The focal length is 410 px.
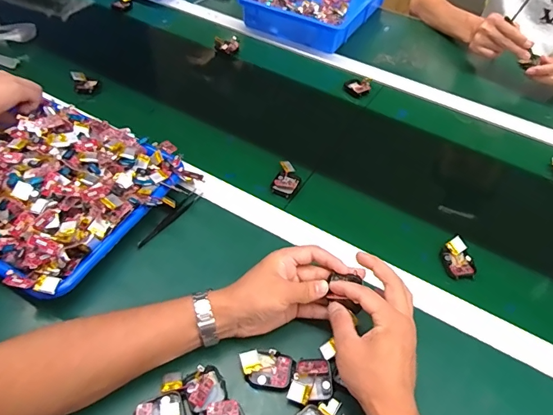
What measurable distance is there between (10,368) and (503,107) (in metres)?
0.929

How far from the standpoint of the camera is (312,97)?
1.314 meters

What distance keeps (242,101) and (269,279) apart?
1.161 metres

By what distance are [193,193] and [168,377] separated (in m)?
0.244

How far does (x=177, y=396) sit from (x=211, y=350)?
54 mm

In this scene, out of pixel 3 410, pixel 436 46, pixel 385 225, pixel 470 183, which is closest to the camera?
pixel 3 410

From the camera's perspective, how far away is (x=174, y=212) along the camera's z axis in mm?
557

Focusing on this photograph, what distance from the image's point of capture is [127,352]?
38.3 cm

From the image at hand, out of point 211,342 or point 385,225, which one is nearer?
point 211,342

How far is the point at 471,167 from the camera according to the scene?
112.0 cm

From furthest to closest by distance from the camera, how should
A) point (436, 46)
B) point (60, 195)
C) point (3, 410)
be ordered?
point (436, 46), point (60, 195), point (3, 410)

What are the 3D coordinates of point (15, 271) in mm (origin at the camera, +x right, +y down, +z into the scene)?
(-287, 70, 459)

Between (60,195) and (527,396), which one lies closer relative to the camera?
(527,396)

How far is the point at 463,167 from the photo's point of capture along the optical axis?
44.45 inches

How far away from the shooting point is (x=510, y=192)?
0.997m

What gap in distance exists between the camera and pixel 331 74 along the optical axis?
0.967 m

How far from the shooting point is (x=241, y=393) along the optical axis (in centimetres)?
41.6

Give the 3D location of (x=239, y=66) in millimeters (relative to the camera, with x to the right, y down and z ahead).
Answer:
(-123, -476, 1396)

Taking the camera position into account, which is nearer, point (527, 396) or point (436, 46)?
point (527, 396)

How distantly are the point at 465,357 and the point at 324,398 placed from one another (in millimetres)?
167

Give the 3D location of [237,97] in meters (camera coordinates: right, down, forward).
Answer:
(-0.138, -0.392, 1.471)

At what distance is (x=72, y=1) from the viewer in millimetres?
1220

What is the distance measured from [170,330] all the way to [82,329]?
0.079 m
